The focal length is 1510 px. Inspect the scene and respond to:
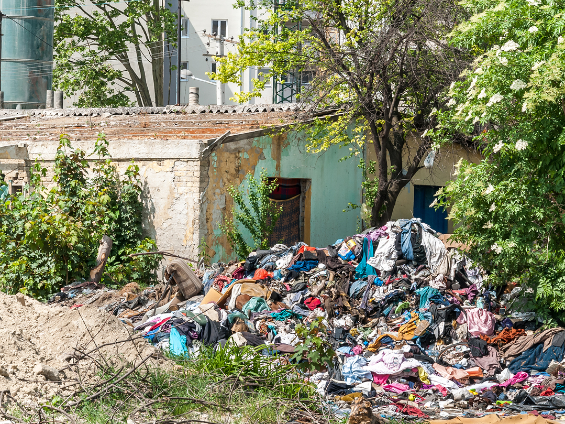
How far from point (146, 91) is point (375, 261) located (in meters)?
39.9

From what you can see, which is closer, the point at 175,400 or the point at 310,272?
the point at 175,400

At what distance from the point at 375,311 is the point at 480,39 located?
4.48 metres

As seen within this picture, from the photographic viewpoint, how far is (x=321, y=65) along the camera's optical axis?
3014cm

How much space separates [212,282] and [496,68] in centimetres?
776

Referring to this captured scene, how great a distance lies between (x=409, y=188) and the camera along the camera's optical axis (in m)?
37.7

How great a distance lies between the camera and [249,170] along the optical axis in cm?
2846

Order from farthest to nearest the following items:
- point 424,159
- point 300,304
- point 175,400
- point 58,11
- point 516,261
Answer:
1. point 58,11
2. point 424,159
3. point 300,304
4. point 516,261
5. point 175,400

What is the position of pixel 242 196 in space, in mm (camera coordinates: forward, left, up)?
(27896, 743, 290)

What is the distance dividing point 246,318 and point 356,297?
9.97 ft

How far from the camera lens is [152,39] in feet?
201

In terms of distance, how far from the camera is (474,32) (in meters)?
17.4

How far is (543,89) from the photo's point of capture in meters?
15.4

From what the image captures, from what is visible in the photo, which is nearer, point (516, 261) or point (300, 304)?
point (516, 261)

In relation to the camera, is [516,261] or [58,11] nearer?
[516,261]

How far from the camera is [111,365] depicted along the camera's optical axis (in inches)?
550

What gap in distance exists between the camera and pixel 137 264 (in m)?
25.9

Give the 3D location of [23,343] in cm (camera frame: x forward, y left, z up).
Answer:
(1426, 243, -123)

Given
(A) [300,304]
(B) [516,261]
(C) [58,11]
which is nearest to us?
(B) [516,261]

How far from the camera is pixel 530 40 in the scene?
1633 cm

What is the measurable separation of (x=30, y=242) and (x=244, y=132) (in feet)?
17.8

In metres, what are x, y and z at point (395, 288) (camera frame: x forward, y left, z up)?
(21.07, -1.58, -1.07)

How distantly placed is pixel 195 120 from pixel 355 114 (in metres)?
4.07
